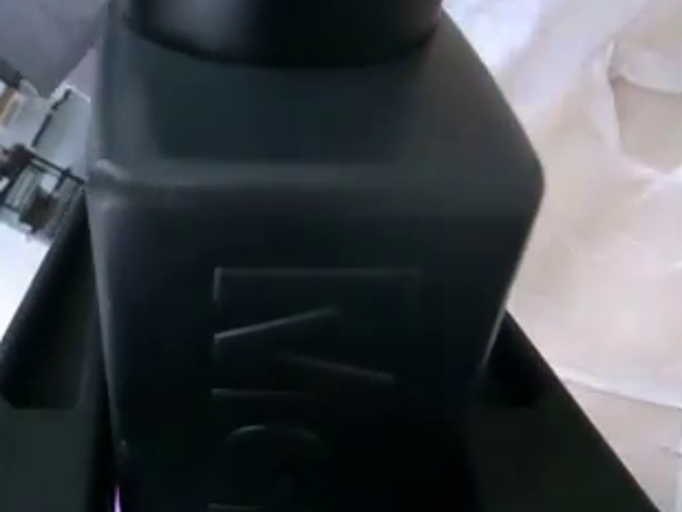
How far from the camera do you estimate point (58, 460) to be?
0.230 feet

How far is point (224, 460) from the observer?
0.073 m

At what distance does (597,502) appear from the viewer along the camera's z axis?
7.8 centimetres

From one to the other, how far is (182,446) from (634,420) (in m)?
0.142

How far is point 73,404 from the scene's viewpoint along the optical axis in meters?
0.078

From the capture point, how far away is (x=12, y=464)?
0.069 meters

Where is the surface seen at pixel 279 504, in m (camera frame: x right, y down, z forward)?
(-0.007, 0.027, 0.078)

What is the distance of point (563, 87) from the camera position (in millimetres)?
228

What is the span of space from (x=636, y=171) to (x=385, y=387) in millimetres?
161

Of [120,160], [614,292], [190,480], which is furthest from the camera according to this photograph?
[614,292]

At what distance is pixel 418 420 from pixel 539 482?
0.60 inches

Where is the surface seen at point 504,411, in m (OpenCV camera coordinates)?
(0.018, 0.017, 0.087)

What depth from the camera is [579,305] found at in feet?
0.681

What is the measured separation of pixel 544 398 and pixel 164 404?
0.045m

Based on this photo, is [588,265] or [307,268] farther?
[588,265]

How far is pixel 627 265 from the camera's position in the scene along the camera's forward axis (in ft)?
0.660

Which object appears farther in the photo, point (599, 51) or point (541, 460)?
point (599, 51)

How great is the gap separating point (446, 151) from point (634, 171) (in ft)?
0.539

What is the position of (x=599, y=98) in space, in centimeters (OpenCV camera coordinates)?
(7.2, -4.5, 22.2)

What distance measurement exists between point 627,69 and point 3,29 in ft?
1.927

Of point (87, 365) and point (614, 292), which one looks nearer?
point (87, 365)

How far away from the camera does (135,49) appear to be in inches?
2.52

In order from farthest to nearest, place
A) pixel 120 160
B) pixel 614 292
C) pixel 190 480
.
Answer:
pixel 614 292 → pixel 190 480 → pixel 120 160
